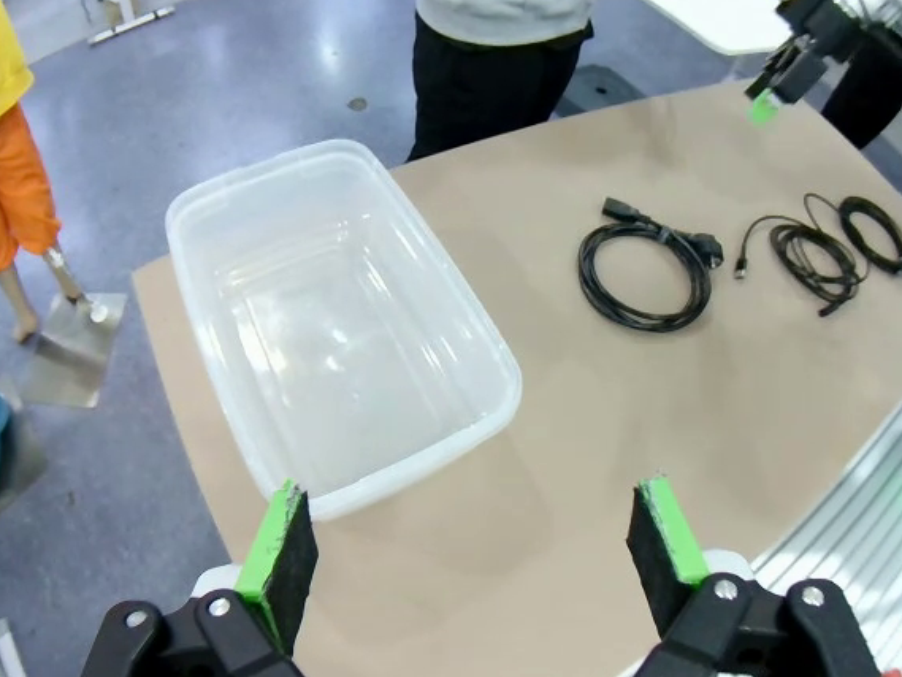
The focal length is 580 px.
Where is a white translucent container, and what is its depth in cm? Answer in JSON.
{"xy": [359, 365], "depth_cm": 53.4}
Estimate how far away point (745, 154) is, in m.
0.813
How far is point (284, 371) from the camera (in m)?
0.518
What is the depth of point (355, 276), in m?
0.581
